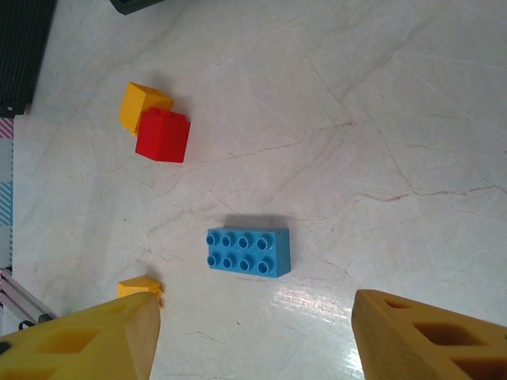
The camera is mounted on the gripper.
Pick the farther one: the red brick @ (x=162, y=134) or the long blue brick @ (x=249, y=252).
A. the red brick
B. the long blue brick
A.
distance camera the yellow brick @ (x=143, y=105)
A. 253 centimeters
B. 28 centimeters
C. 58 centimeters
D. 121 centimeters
B.
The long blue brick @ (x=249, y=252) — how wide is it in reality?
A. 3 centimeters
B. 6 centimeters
A.
